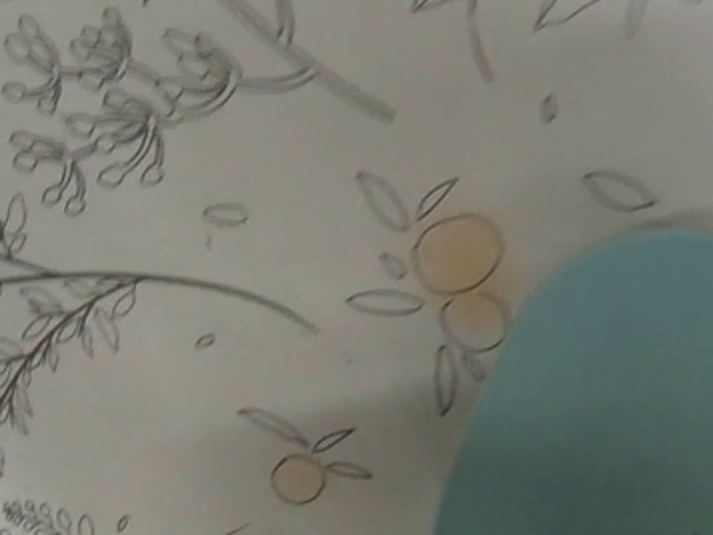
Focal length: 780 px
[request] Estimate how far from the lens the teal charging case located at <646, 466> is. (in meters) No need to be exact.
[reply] 0.10 meters.
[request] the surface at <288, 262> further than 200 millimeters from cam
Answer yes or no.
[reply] No.
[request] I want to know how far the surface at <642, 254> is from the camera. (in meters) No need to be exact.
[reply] 0.10 meters.
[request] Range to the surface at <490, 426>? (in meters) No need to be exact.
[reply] 0.11 meters.
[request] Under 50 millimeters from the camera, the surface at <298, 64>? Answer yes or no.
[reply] No.
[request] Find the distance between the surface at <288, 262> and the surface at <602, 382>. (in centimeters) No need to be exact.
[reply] 5 centimeters.
